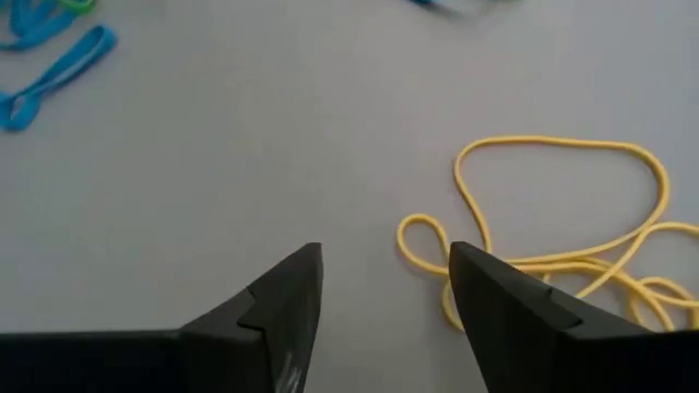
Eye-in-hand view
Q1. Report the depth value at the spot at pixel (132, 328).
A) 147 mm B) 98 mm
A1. A)

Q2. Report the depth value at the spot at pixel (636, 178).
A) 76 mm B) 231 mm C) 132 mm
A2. C)

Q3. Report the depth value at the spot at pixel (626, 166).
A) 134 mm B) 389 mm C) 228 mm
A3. A)

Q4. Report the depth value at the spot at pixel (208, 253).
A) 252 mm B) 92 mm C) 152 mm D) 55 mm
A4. C)

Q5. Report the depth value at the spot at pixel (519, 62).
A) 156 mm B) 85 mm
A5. A)

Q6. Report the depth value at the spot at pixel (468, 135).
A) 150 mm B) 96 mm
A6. A)

